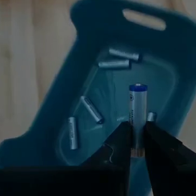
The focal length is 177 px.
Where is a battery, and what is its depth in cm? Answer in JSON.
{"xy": [137, 111], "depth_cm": 9.8}
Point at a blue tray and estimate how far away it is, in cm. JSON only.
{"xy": [60, 111], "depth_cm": 23.2}
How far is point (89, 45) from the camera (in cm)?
23.3
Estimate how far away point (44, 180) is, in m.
0.035
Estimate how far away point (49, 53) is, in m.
0.278
